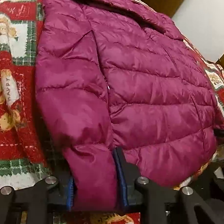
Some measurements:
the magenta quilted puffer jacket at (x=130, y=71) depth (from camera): 18.7 cm
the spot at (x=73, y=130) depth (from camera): 9.5 cm
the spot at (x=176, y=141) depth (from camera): 17.3 cm
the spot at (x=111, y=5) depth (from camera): 25.9 cm
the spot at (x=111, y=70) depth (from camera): 17.0 cm
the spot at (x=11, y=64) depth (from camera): 11.0 cm
